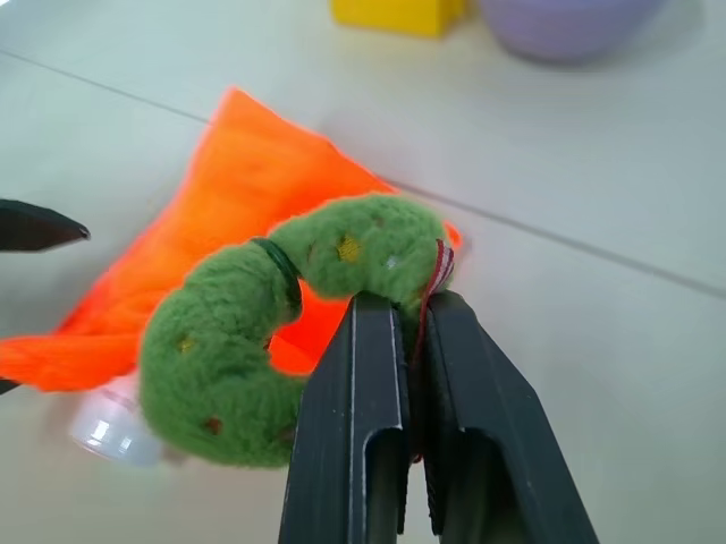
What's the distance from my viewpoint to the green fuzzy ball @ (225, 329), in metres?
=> 0.088 m.
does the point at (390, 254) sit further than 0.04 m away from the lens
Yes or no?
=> Yes.
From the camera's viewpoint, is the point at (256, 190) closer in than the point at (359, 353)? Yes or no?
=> No.
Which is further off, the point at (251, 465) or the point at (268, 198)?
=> The point at (268, 198).
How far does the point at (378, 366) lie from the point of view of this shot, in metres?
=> 0.069 m.
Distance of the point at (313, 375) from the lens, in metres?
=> 0.074 m.
